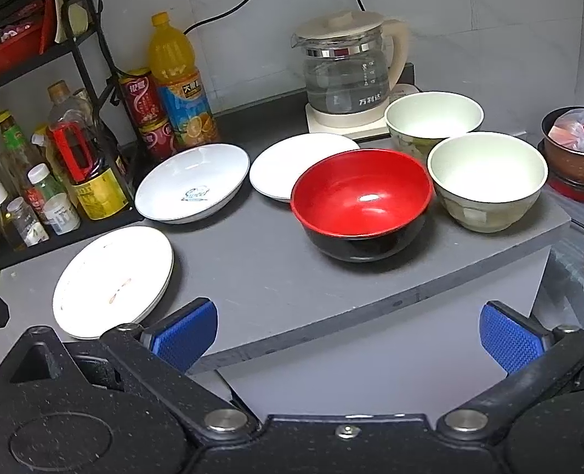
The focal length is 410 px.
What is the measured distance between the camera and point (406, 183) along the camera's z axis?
19.77 inches

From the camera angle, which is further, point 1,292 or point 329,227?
point 1,292

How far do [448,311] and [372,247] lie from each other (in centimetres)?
16.6

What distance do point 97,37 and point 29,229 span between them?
1.216 ft

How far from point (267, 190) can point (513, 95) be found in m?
0.745

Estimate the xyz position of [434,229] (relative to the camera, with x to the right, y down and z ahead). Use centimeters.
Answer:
(18.3, -0.8, 50.5)

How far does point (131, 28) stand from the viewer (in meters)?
0.654

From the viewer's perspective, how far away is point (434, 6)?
73.2 cm

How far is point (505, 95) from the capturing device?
90.8cm

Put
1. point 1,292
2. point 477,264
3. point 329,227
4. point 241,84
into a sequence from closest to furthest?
1. point 477,264
2. point 329,227
3. point 1,292
4. point 241,84

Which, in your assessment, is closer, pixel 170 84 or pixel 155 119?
pixel 170 84

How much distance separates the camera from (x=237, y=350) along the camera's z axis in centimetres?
45.1

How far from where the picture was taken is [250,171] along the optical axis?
69.9 cm

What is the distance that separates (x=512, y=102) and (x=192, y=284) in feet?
3.005

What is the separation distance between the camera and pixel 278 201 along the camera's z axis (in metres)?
0.618

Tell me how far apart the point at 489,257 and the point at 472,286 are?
0.051 metres

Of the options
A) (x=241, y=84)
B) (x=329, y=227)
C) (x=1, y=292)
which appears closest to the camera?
(x=329, y=227)

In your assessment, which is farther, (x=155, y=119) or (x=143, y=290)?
(x=155, y=119)

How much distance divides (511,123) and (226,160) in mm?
780

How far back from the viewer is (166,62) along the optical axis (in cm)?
63.1

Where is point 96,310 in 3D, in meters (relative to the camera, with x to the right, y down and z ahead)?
(-0.277, 0.105, 0.523)

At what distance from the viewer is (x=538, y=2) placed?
0.748 meters

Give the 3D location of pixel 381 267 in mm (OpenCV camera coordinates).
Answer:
(106, 37, 482)
